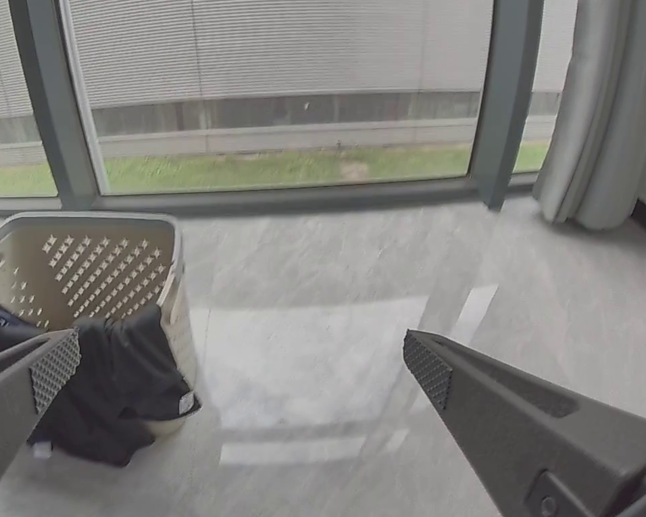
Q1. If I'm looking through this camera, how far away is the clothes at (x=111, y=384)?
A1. Around 15.0 inches.

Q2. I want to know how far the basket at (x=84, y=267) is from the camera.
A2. Roughly 24.1 inches.

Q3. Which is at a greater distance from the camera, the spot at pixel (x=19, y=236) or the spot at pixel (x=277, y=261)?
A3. The spot at pixel (x=277, y=261) is further.

